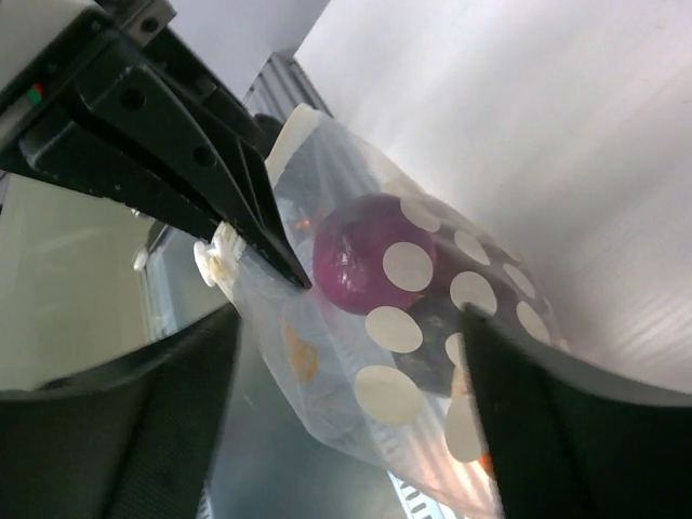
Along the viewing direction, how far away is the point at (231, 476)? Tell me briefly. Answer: Depth: 60.4 centimetres.
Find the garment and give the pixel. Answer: I can't spot any garment.
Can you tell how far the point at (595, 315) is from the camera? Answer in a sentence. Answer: It's about 31.9 centimetres away.
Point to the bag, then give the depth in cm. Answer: (433, 369), 23.1 centimetres
